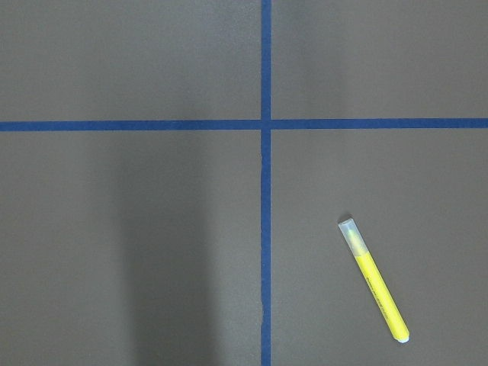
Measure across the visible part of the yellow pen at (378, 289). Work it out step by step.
Physical span ≈ 13.7 cm
Opposite edges: (344, 220), (405, 341)
Apparent span = sqrt((405 - 344)^2 + (341 - 220)^2) = 136 px
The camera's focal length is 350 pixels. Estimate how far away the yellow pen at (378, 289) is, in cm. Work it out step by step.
Depth = focal length * physical span / apparent span = 350 * 13.7 / 136 = 35.3 cm
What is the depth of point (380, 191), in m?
0.360
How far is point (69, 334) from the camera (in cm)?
37.1
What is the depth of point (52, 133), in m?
0.364
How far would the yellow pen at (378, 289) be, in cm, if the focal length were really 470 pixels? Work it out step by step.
Depth = focal length * physical span / apparent span = 470 * 13.7 / 136 = 47.3 cm
